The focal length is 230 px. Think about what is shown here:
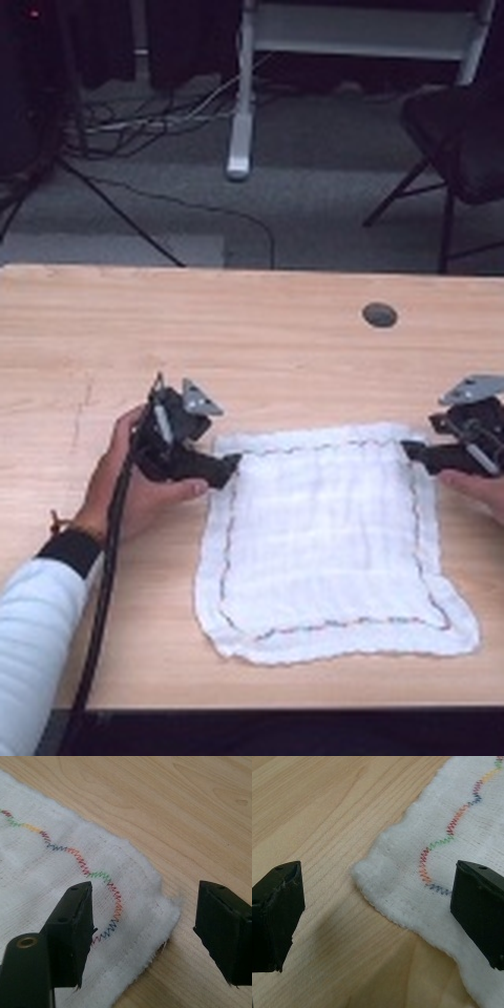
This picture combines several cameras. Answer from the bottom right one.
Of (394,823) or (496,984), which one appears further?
(394,823)

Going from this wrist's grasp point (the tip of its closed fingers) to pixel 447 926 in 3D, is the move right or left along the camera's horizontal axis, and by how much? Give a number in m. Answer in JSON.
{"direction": "right", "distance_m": 0.037}

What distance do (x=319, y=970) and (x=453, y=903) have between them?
0.234ft

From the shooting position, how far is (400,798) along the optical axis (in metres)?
0.149

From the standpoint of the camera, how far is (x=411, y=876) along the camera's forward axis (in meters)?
0.127

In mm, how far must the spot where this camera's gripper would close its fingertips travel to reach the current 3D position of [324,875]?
33

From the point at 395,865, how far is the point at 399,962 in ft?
0.169

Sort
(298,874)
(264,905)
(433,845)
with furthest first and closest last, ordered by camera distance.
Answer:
(433,845) → (298,874) → (264,905)

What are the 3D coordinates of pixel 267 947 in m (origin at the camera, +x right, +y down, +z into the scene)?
(-0.035, 0.020, 0.069)

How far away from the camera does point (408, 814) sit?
144mm

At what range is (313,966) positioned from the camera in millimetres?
107

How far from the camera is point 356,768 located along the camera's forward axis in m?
0.159

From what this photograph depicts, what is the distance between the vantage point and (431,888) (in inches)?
4.89

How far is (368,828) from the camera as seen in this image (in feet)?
0.455

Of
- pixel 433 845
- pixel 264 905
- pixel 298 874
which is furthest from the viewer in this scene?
pixel 433 845

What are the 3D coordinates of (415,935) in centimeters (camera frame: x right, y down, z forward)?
(1.8, 2.7, 11.4)

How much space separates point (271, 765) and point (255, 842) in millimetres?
65

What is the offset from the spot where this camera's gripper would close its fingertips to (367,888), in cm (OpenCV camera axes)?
(-0.4, 0.8, 1.5)

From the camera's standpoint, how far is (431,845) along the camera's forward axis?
0.443ft

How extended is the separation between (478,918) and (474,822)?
7.7cm

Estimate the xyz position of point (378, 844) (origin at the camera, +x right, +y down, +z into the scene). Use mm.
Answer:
(0, -22, 134)

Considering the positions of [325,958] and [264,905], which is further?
[325,958]

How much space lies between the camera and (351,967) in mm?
107

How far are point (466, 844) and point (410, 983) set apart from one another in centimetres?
8.3

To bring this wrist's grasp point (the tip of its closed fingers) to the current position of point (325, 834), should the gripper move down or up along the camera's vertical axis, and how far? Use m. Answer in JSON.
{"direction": "up", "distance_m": 0.024}

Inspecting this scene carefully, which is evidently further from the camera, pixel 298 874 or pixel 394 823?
pixel 394 823

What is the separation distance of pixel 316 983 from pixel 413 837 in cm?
9.4
